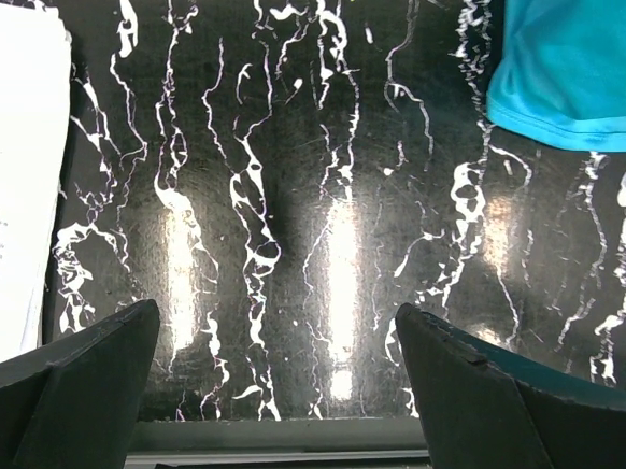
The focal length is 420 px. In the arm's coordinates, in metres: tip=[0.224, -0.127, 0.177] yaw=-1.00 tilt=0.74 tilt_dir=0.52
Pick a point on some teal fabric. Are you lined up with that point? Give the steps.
Teal fabric: pixel (557, 86)
Going straight down, the gripper lands at: (269, 258)
Error right in the image ≈ 0.174 m
Error up in the image ≈ 0.113 m
Image right, in the arm's axes = (cos(yaw), sin(yaw)) = (cos(-1.00), sin(-1.00)) = (0.540, -0.841)
Image up, in the arm's axes = (-sin(yaw), cos(yaw)) = (0.841, 0.540)
Move = error right × image right + error up × image up = 0.174 × (0.540, -0.841) + 0.113 × (0.841, 0.540) = (0.189, -0.085) m
New position = tip + move = (0.224, -0.127) + (0.189, -0.085) = (0.413, -0.212) m
Length of the move = √(0.189² + (-0.085)²) = 0.207 m
Lined up (within 0.02 m)? 0.207 ≥ 0.02, so no
